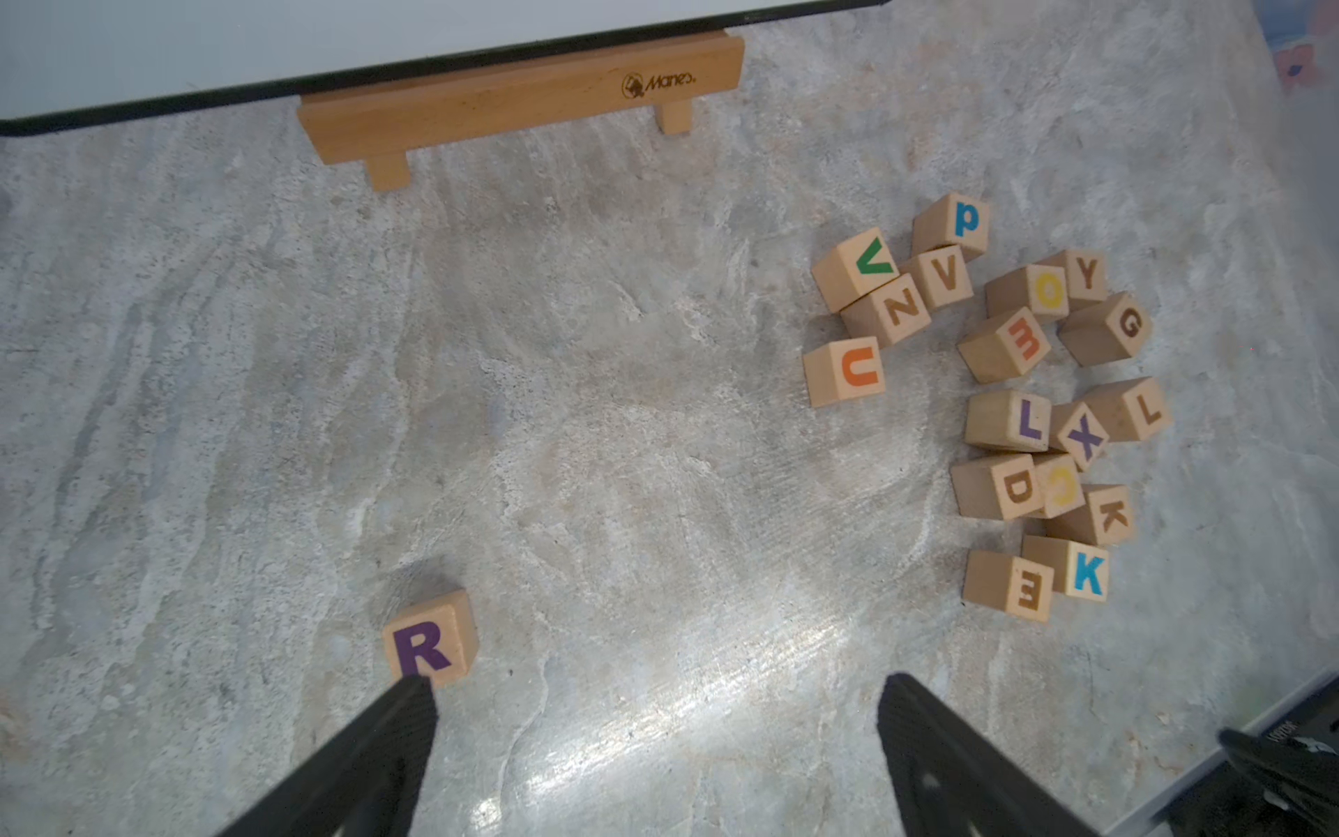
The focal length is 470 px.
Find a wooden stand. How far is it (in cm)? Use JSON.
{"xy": [379, 120], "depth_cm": 18.8}
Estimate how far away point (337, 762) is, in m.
0.07
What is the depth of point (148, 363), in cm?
21.0
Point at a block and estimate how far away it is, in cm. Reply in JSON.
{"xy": [429, 637], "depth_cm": 19.7}
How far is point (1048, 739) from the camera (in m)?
0.29
